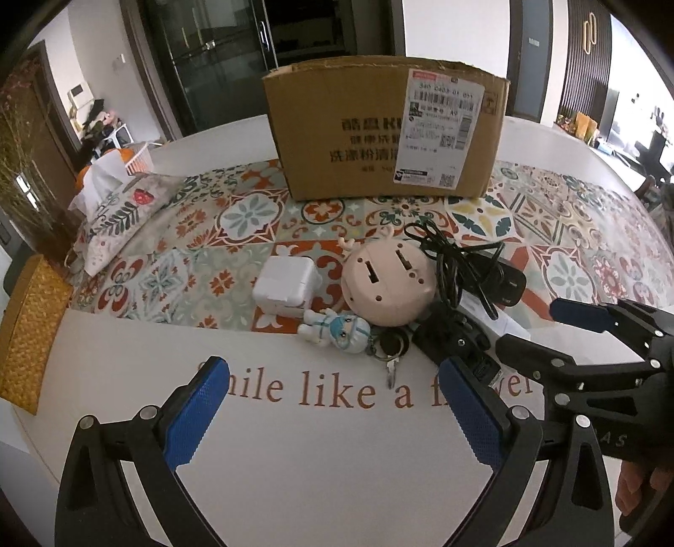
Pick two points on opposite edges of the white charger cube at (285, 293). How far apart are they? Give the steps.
True size ≈ 4.9 cm
Endpoints: (283, 316), (290, 256)
Apparent size = √((290 - 283)² + (316 - 256)²) = 60 px
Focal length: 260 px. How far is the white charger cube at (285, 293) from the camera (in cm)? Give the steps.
Depth = focal length × true size / apparent size = 260 × 4.9 / 60 = 21.2 cm
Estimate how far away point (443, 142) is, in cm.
21.2
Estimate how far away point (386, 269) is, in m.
0.184
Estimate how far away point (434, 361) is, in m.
0.172
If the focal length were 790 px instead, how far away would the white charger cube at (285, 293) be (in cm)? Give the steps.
Depth = focal length × true size / apparent size = 790 × 4.9 / 60 = 64.5 cm
